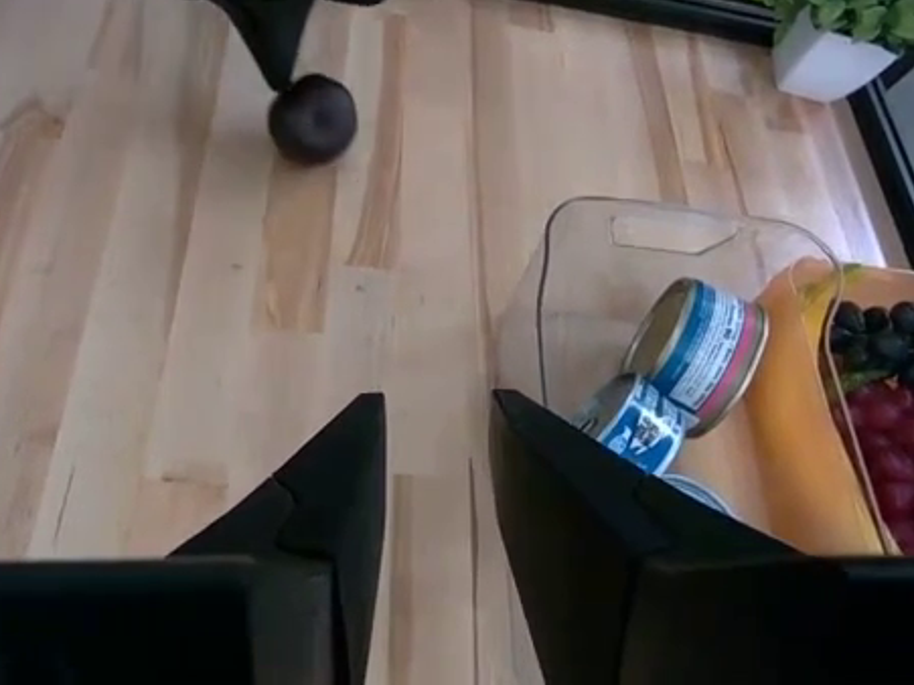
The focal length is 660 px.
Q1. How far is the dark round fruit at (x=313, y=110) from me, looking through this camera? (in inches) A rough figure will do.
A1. 16in

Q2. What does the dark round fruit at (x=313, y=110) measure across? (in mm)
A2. 55mm

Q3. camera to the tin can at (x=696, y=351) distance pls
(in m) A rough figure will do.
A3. 0.34m

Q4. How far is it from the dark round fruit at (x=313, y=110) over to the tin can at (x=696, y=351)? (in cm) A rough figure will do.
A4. 26cm

